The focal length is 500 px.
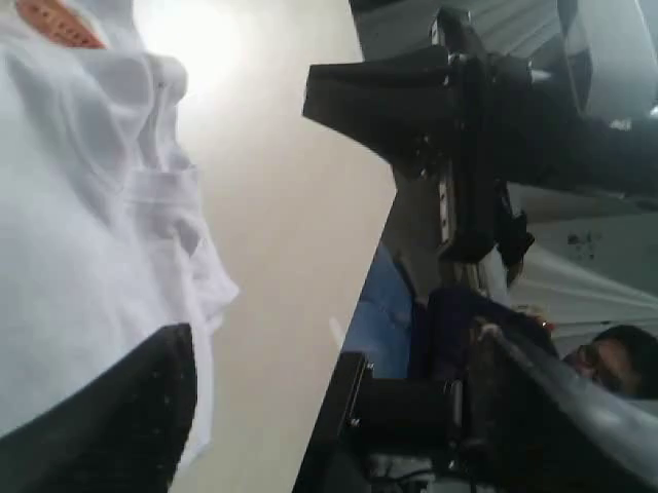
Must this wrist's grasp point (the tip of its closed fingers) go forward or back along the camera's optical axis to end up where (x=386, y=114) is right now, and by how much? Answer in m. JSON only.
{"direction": "forward", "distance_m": 0.099}

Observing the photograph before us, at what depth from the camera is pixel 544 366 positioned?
9.2 centimetres

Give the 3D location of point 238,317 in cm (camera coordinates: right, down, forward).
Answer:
(-6.4, 6.8, 36.4)

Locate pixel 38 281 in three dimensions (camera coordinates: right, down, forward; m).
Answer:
(-0.111, 0.022, 0.196)

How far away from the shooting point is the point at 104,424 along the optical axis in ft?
0.25

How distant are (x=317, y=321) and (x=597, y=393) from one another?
41.9 centimetres

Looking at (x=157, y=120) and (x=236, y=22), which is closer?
(x=157, y=120)

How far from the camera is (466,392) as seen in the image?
18.73 inches

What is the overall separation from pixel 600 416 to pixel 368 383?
0.45m

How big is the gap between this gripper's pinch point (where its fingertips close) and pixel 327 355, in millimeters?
400

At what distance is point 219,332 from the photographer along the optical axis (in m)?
0.34

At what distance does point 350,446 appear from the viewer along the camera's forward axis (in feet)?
1.53

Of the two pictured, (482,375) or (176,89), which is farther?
(176,89)

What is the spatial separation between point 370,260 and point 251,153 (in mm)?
310

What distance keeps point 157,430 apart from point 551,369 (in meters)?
0.07

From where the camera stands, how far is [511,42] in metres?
1.45

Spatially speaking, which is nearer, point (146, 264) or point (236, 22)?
point (146, 264)

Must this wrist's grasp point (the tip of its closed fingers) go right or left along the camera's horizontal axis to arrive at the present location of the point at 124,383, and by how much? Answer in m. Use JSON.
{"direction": "left", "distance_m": 0.037}

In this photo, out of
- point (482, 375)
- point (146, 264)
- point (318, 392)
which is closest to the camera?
point (482, 375)

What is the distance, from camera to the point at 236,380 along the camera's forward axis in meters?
0.35

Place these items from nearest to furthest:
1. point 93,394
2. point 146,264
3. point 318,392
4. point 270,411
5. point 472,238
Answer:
point 93,394 < point 472,238 < point 146,264 < point 270,411 < point 318,392

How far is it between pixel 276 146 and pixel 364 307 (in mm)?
809

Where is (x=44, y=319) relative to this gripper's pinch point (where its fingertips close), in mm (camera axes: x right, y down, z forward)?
(-109, 5, 75)

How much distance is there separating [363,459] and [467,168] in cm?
37.3

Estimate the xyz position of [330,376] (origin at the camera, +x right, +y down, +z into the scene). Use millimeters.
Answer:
(4, 153, 509)

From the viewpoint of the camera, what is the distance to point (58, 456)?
0.221ft

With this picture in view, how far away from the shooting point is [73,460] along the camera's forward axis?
2.64 inches
